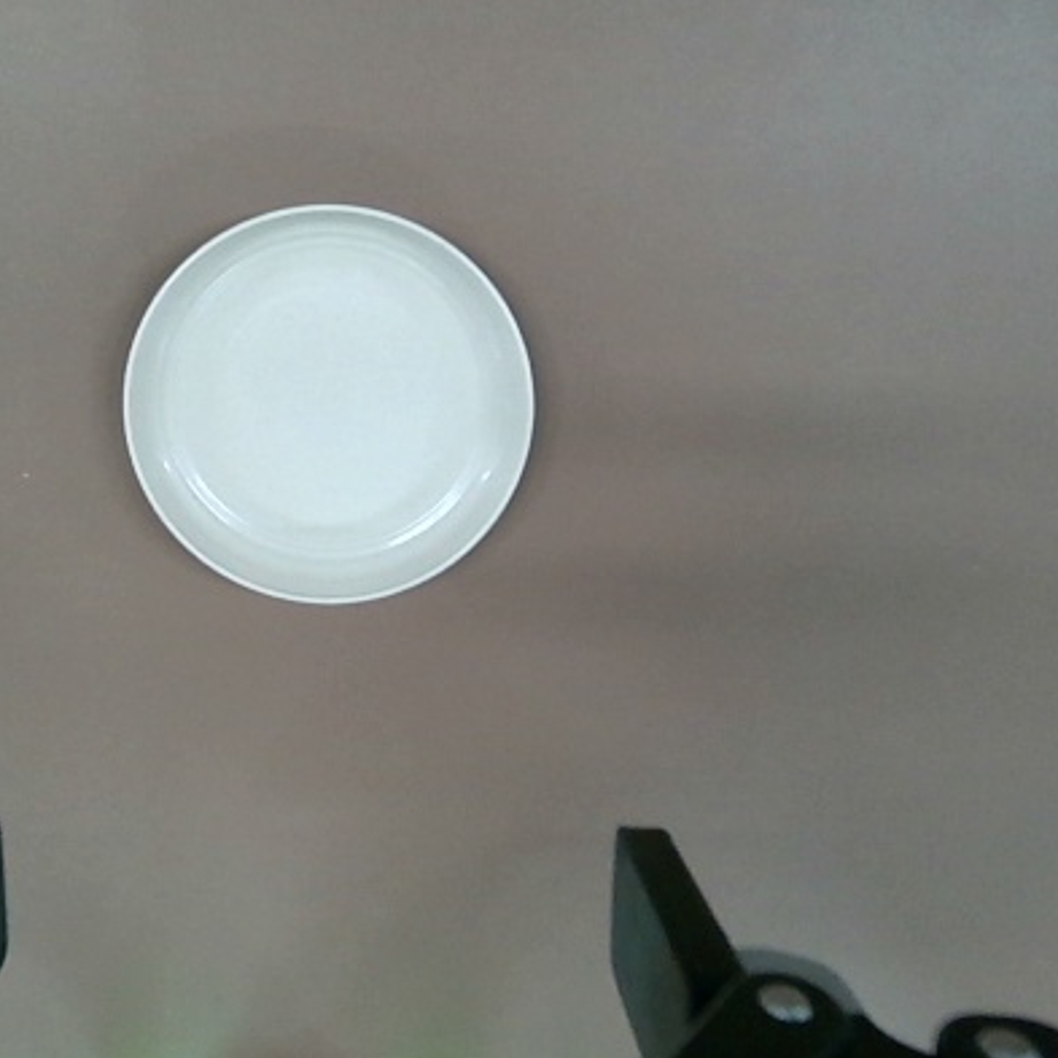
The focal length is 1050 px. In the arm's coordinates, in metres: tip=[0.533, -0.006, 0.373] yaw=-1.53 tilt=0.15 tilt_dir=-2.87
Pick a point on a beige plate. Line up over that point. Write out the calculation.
Beige plate: at (329, 405)
Going straight down, the gripper lands at: (331, 401)
Error right in the image ≈ -0.001 m
Error up in the image ≈ -0.002 m
Image right, in the arm's axes = (cos(yaw), sin(yaw)) = (cos(-1.53), sin(-1.53)) = (0.041, -0.999)
Image up, in the arm's axes = (-sin(yaw), cos(yaw)) = (0.999, 0.041)
Move = error right · image right + error up · image up = -0.001 · (0.041, -0.999) + (-0.002) · (0.999, 0.041) = (-0.002, 0.001) m
Target = tip + move = (0.533, -0.006) + (-0.002, 0.001) = (0.531, -0.005) m
Length of the move = √((-0.002)² + 0.001²) = 0.002 m
Lined up before the move (within 0.02 m)? 0.002 < 0.02, so yes
